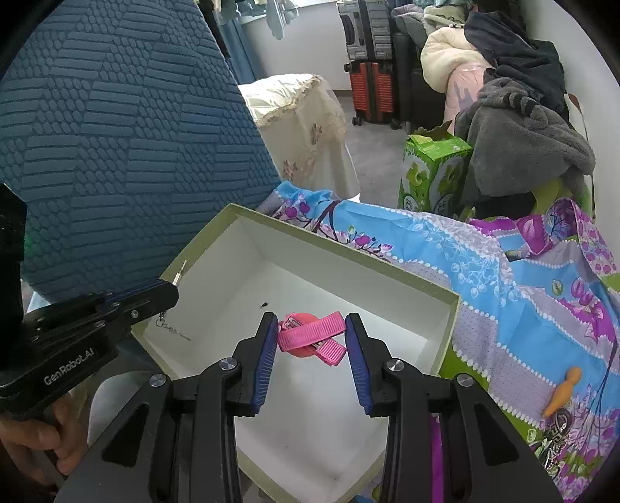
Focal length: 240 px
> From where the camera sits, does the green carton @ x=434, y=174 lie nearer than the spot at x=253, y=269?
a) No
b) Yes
a
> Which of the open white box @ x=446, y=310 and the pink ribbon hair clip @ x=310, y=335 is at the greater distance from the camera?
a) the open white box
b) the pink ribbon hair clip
a
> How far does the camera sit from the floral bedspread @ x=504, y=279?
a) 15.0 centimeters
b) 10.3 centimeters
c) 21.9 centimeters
c
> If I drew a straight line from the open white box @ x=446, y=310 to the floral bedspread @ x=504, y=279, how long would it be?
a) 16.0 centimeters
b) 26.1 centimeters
a
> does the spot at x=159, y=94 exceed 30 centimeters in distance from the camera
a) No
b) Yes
a
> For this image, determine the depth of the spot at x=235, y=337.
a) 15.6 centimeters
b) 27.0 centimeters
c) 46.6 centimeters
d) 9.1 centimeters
b
